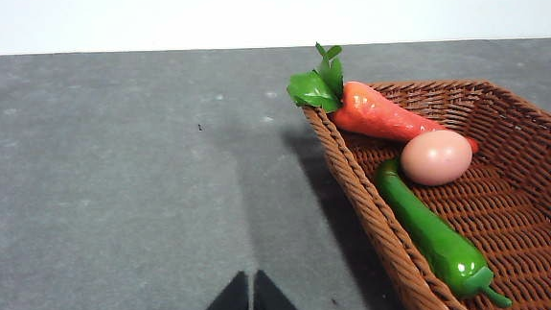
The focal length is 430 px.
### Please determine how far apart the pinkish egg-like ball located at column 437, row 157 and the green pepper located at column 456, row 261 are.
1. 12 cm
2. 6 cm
1

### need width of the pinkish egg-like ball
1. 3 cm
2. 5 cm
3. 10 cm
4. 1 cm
2

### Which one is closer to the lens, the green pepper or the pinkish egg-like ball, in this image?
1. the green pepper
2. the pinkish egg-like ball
1

